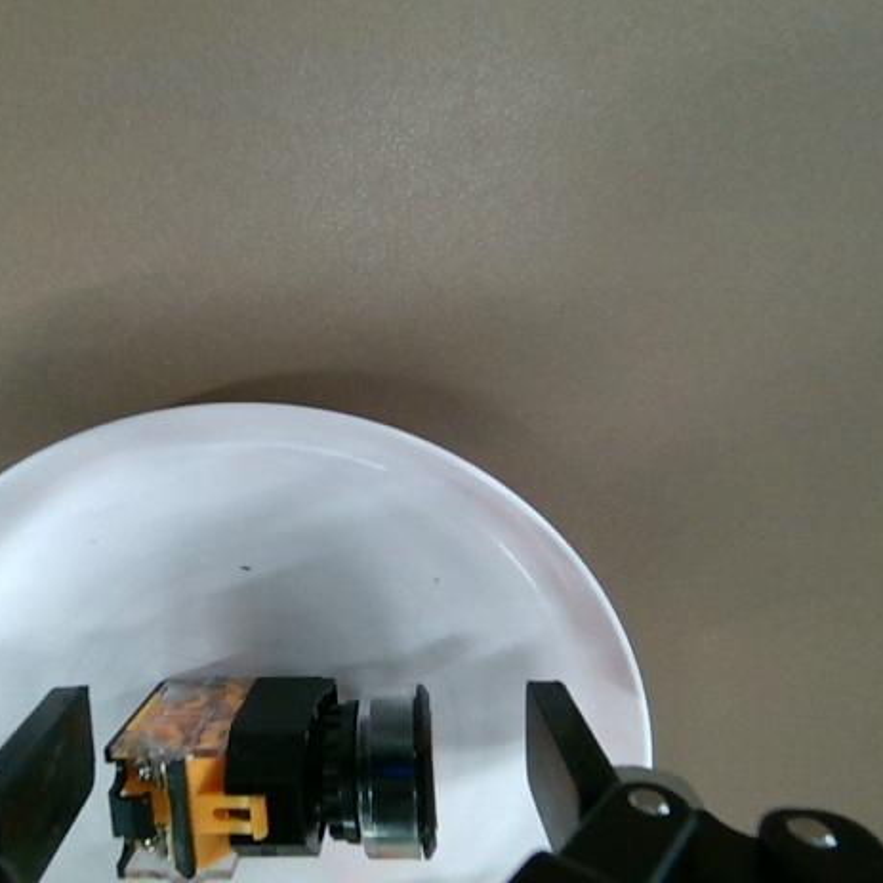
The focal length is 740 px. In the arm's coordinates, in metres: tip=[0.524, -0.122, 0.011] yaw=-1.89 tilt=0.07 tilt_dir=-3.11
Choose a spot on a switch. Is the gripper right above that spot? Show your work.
Switch: pixel (277, 767)
Spot straight below the gripper: (308, 696)
Gap right in the picture ≈ -0.006 m
Gap up in the picture ≈ -0.007 m
Picture right, in the arm's axes = (cos(yaw), sin(yaw)) = (cos(-1.89), sin(-1.89)) = (-0.314, -0.949)
Picture up, in the arm's axes = (-sin(yaw), cos(yaw)) = (0.949, -0.314)
Move = gap right × picture right + gap up × picture up = -0.006 × (-0.314, -0.949) + (-0.007) × (0.949, -0.314) = (-0.005, 0.008) m
New position = tip + move = (0.524, -0.122) + (-0.005, 0.008) = (0.519, -0.114) m
Length of the move = √((-0.005)² + 0.008²) = 0.009 m
Lined up (within 0.02 m)? 0.009 < 0.02, so yes
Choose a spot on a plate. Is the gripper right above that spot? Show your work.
Plate: pixel (239, 538)
Spot straight below the gripper: (308, 696)
Gap right in the picture ≈ -0.016 m
Gap up in the picture ≈ 0.030 m
Picture right, in the arm's axes = (cos(yaw), sin(yaw)) = (cos(-1.89), sin(-1.89)) = (-0.314, -0.949)
Picture up, in the arm's axes = (-sin(yaw), cos(yaw)) = (0.949, -0.314)
Move = gap right × picture right + gap up × picture up = -0.016 × (-0.314, -0.949) + 0.030 × (0.949, -0.314) = (0.033, 0.006) m
New position = tip + move = (0.524, -0.122) + (0.033, 0.006) = (0.557, -0.116) m
Length of the move = √(0.033² + 0.006²) = 0.034 m
Lined up (within 0.02 m)? 0.034 ≥ 0.02, so no
